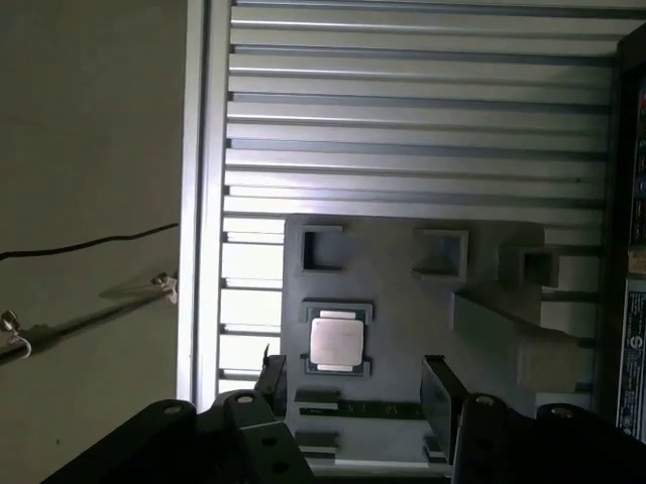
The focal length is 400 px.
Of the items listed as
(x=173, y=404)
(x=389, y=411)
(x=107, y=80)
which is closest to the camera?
(x=173, y=404)

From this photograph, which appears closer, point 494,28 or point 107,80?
point 494,28

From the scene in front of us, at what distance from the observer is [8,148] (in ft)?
3.814

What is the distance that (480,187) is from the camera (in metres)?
0.335

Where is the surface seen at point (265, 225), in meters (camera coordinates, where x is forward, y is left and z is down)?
(0.339, 0.049, -0.018)

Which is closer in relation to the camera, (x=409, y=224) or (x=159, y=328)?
(x=409, y=224)

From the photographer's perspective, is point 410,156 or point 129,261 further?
point 129,261

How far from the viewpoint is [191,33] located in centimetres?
33.4

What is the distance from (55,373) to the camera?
1199 mm

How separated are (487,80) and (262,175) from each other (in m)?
0.205

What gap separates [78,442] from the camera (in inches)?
47.90

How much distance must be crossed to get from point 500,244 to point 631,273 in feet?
0.330

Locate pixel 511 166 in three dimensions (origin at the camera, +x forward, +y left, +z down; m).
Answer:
(0.334, -0.158, -0.067)

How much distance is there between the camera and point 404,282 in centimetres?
33.2

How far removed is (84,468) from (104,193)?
49.61 inches

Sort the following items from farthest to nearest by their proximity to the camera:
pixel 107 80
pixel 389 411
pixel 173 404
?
1. pixel 107 80
2. pixel 389 411
3. pixel 173 404

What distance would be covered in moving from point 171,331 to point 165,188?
0.426 metres

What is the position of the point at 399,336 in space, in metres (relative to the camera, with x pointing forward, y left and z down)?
(0.334, -0.063, 0.075)

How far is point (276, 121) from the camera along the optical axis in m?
0.337

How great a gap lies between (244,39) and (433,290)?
264mm

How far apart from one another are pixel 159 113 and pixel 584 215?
114.2 centimetres

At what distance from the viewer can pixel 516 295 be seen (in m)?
0.333

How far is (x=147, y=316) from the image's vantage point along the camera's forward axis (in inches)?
46.68
